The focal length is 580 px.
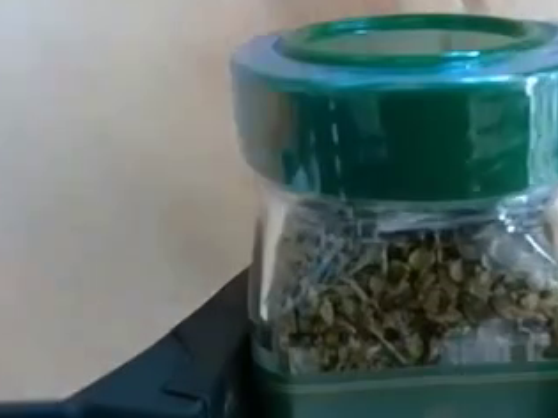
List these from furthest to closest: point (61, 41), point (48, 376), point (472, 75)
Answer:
point (48, 376), point (61, 41), point (472, 75)

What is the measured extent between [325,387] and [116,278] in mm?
90

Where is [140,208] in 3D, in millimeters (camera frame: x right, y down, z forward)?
(-32, 0, 139)

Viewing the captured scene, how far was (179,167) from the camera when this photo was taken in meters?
0.137

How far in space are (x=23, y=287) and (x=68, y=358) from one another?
0.068ft

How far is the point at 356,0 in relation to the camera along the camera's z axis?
5.00 inches

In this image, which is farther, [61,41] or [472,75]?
[61,41]

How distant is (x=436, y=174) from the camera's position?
0.190 feet

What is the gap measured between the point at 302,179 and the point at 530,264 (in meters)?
0.027

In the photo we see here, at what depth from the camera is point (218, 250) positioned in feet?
0.467

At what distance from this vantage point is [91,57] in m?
0.130

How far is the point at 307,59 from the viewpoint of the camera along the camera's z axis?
0.067 meters

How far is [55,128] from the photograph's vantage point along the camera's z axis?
5.29 inches

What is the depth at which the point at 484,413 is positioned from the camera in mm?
64

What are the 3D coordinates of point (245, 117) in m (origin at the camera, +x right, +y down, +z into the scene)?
(-0.004, -0.011, 0.068)

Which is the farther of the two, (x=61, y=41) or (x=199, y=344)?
(x=61, y=41)

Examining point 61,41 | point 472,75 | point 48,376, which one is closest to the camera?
point 472,75

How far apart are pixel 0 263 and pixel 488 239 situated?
4.72 inches

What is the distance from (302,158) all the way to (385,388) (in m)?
0.028

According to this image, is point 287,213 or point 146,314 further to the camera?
point 146,314

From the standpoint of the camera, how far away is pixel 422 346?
63 millimetres

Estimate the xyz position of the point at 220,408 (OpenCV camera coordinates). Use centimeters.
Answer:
(-0.6, 2.1, 6.4)
